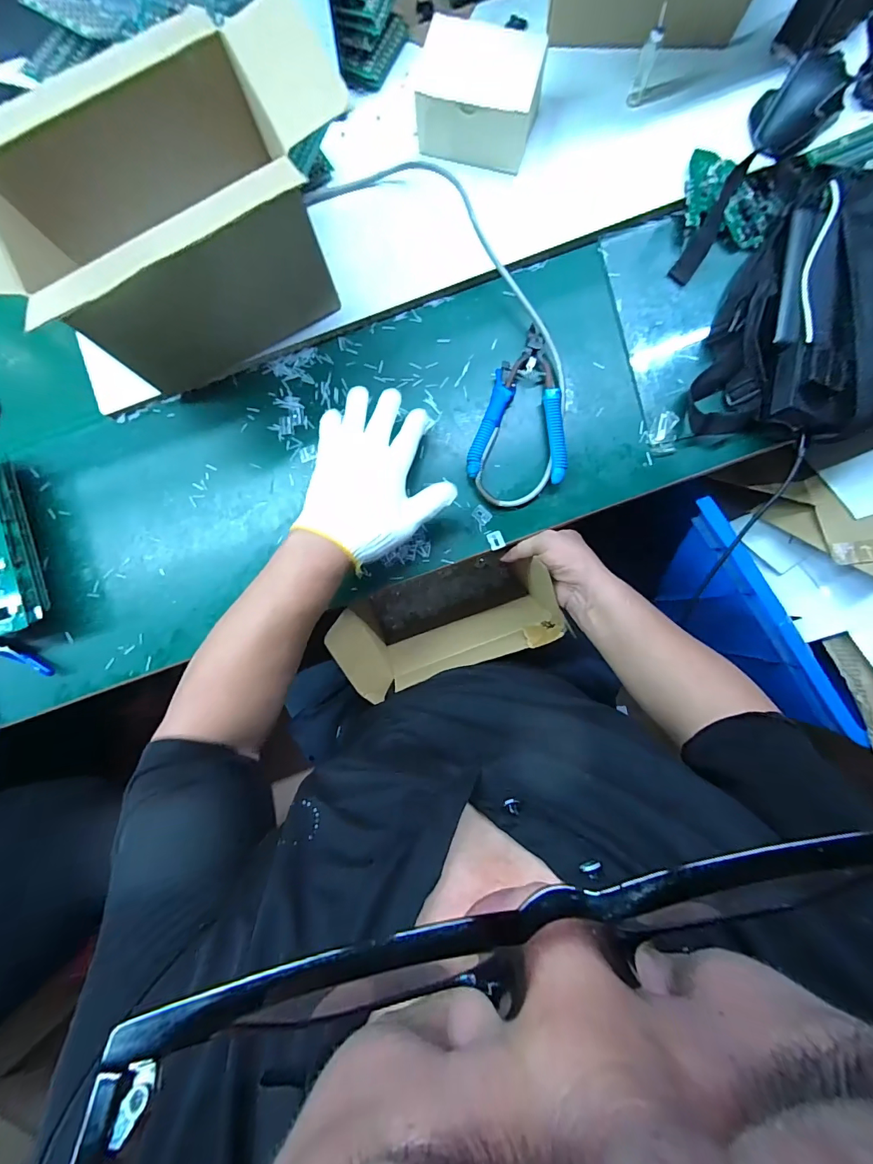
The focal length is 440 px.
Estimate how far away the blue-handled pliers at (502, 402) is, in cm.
49.0
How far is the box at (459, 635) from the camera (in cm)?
57.9
